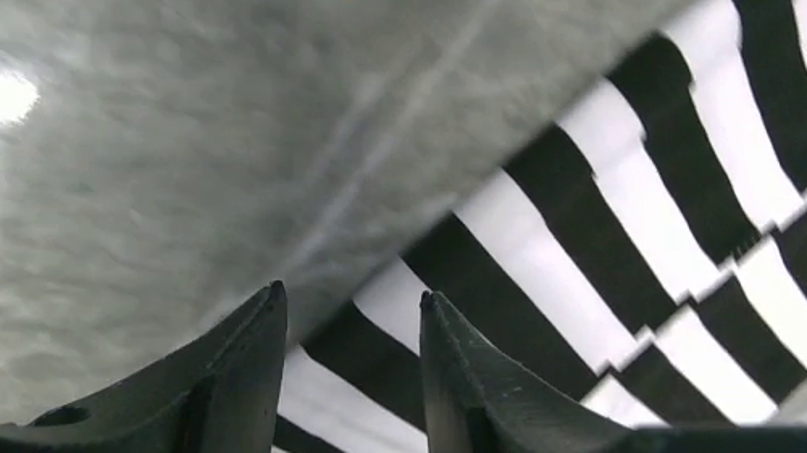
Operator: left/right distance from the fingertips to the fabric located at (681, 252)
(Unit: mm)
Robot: Right: 112 mm
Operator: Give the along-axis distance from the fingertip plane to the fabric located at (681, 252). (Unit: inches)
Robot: 2.1 in
